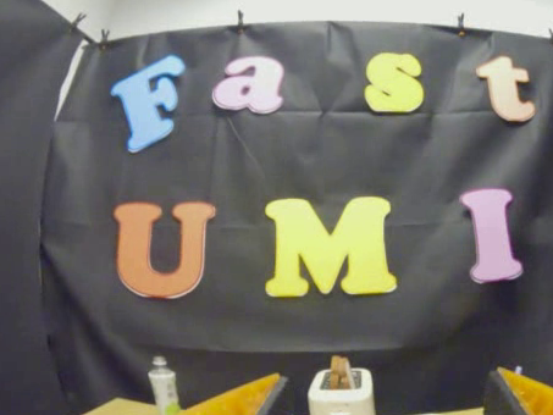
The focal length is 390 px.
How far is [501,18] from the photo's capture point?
1256 millimetres

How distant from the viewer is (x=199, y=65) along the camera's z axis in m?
1.269

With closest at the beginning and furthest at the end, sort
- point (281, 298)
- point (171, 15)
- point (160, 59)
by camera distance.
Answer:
point (281, 298), point (160, 59), point (171, 15)

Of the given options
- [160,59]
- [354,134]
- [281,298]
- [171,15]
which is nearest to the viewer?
[281,298]

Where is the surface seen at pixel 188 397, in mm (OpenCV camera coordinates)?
(-271, 558, 913)

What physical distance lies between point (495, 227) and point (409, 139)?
0.387 m

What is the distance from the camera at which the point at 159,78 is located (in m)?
1.257

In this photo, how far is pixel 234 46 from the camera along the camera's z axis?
4.221ft

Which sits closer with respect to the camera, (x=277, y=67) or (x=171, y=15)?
(x=277, y=67)

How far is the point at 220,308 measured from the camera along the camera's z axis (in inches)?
38.91

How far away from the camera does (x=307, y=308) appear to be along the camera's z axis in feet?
3.171

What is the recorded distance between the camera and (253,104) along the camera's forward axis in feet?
3.892

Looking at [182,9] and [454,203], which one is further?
[182,9]

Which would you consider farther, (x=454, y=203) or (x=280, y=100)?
(x=280, y=100)

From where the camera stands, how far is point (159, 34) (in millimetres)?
1330

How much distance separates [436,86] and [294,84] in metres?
0.462

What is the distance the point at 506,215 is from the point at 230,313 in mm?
815

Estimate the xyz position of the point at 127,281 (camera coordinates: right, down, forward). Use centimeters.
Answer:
(-43.2, 22.6, 103.4)

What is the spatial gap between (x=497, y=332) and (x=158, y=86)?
135.8 cm

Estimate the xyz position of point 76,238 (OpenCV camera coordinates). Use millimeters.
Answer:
(-604, 97, 1045)

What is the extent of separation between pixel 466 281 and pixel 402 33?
101.1 cm

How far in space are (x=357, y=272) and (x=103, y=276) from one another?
2.356 feet

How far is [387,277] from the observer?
38.03 inches
